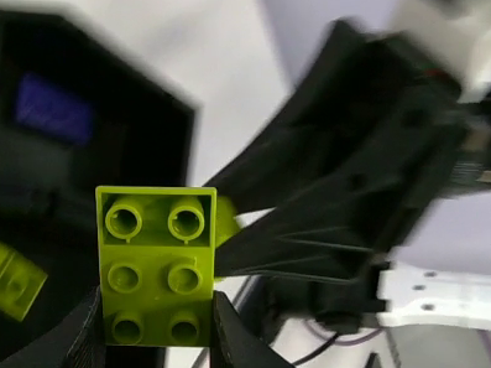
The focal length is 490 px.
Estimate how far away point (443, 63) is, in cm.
18.9
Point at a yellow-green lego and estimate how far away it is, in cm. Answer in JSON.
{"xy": [156, 265], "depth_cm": 13.2}
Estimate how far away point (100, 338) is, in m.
0.127
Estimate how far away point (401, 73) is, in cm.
19.7
